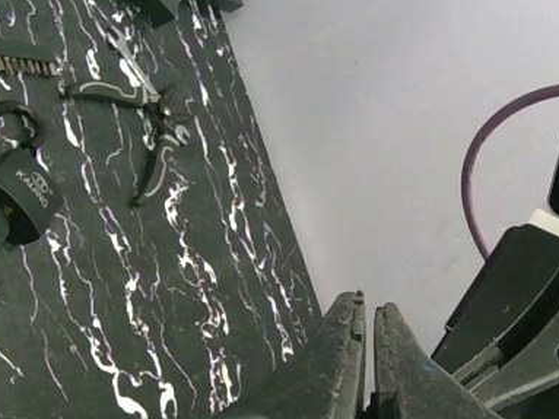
The surface at (311, 213) sits 35.2 inches from the camera.
From the surface at (311, 213) to the surface at (553, 327) it is 27.8 inches.
Seen from the camera, the surface at (110, 180) lies at a depth of 23.6 inches.
The direct distance between the surface at (137, 386) and the surface at (508, 154) works out to 20.3 inches.
